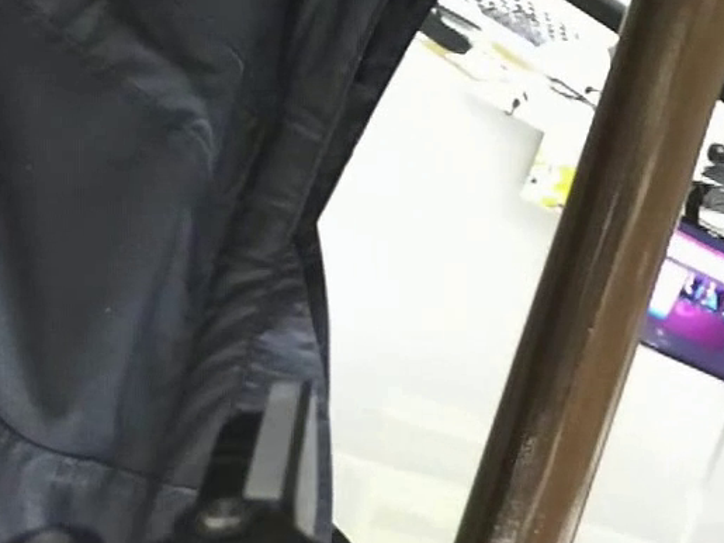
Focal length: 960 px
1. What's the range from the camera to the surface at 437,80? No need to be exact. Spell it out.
eight feet
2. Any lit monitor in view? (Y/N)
Y
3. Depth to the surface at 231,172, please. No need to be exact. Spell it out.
one foot
